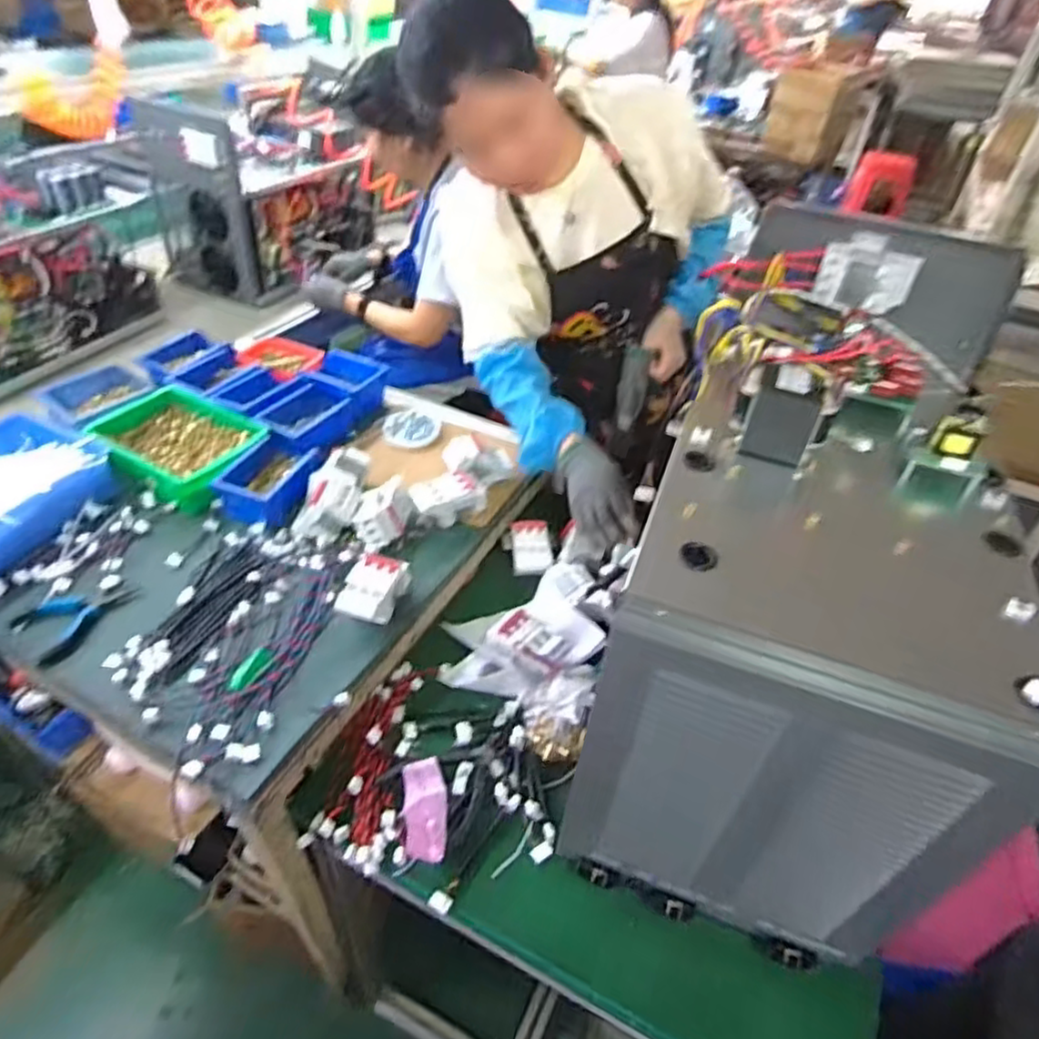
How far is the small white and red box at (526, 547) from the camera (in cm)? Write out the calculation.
Edges: (529, 519), (529, 576)
Actual size parallel to the image plane ≈ 9.1 cm
Size in the image = 576 - 519 = 57 px
Focal length ≈ 690 px
Distance from the camera = focal length · actual size / size in the image = 690 · 9.1 / 57 = 110.2 cm
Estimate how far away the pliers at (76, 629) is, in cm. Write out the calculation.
Edges: (40, 666), (135, 589)
Actual size parallel to the image plane ≈ 16.7 cm
Size in the image = √((135 - 40)² + (666 - 589)²) = 122 px
Distance from the camera = focal length · actual size / size in the image = 690 · 16.7 / 122 = 94.5 cm
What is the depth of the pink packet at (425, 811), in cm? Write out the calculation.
Edges: (425, 759), (425, 863)
Actual size parallel to the image plane ≈ 12.0 cm
Size in the image = 863 - 759 = 104 px
Distance from the camera = focal length · actual size / size in the image = 690 · 12.0 / 104 = 79.6 cm
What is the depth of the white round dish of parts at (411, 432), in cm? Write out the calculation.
Edges: (381, 429), (441, 429)
Actual size parallel to the image plane ≈ 11.3 cm
Size in the image = 441 - 381 = 60 px
Distance from the camera = focal length · actual size / size in the image = 690 · 11.3 / 60 = 130.0 cm
